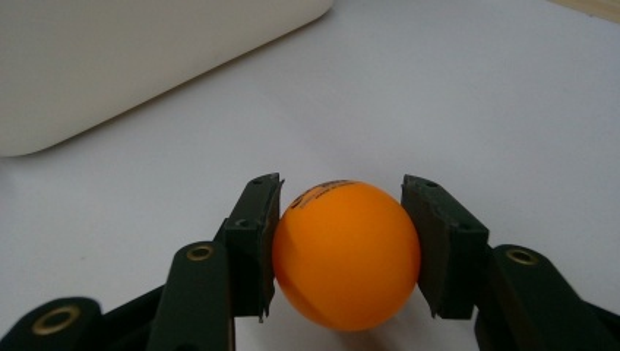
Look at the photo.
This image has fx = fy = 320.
Figure out the depth difference between the spot at pixel (104, 149) and the closer spot at pixel (46, 54)
Tell me briefly.
3.5 centimetres.
Figure out the depth difference between the spot at pixel (465, 167) and the closer spot at pixel (312, 306)
Tell me briefly.
7.7 centimetres.
Figure out the depth difference between the spot at pixel (432, 70) and the closer spot at pixel (335, 290)
Tell me briefly.
12.4 centimetres.
What's the camera depth reading for the spot at pixel (199, 149)? Tell me briefly.
Estimated at 16.7 centimetres.
